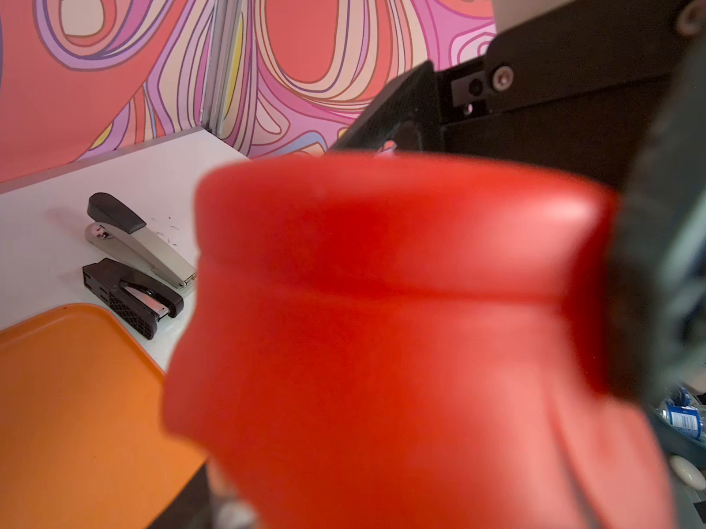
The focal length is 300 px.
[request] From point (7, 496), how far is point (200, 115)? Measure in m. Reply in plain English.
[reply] Around 0.692 metres.
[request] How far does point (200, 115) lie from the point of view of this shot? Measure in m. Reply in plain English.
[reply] The depth is 0.690 metres.
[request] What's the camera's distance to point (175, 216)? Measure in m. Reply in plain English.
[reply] It's about 0.471 metres away.
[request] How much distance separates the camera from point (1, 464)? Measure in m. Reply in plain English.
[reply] 0.227 metres, roughly.
